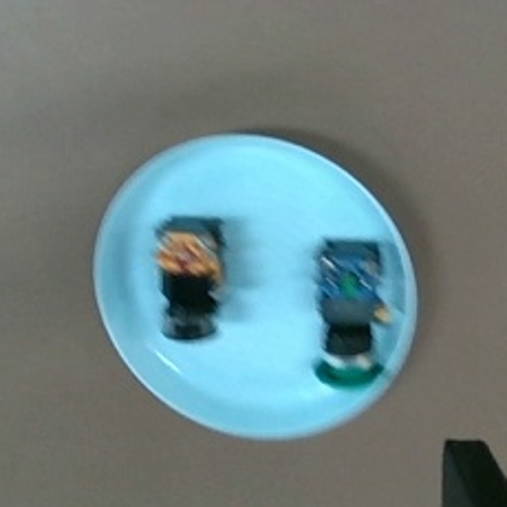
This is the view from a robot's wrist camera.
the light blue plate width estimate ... 186 mm.
